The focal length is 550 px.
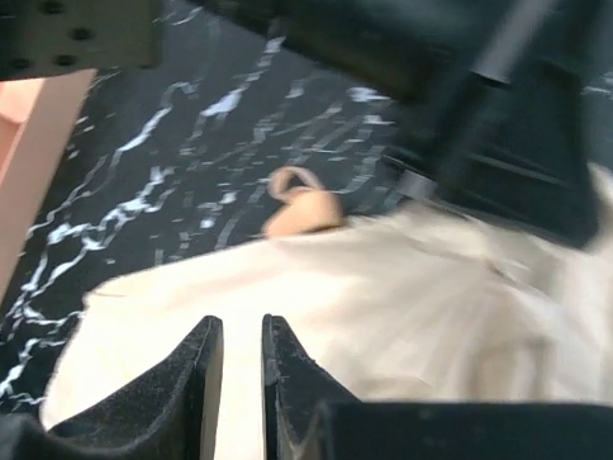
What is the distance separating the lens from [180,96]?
0.401 meters

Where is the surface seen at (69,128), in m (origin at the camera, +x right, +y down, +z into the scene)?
(-0.189, -0.081, 0.428)

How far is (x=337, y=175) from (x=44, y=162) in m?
0.235

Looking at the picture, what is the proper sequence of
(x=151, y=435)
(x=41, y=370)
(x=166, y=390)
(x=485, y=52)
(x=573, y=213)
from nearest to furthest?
(x=151, y=435) < (x=166, y=390) < (x=485, y=52) < (x=573, y=213) < (x=41, y=370)

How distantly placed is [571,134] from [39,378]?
375 mm

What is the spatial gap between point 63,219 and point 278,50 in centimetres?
20.6

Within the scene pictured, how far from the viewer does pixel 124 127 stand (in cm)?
41.3

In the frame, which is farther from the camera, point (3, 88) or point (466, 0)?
point (3, 88)

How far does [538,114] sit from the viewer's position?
0.207 meters

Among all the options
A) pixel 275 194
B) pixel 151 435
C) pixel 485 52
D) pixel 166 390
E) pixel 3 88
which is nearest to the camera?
pixel 151 435

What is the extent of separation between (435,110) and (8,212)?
13.55 inches

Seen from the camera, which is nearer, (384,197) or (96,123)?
(384,197)

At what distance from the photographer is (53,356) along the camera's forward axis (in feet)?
1.275

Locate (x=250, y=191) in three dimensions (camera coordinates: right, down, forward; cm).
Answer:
(-3.8, -2.5, 36.4)

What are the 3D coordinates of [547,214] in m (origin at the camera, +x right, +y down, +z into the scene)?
(0.096, -0.006, 0.228)

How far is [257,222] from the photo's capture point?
357 mm

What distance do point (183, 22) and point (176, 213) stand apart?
149mm

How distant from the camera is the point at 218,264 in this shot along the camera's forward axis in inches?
9.86

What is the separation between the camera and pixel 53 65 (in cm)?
17.7

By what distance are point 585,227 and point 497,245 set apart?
0.126ft

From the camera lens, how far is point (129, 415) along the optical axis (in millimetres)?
75

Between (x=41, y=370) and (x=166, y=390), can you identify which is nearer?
(x=166, y=390)

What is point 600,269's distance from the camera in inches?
10.17
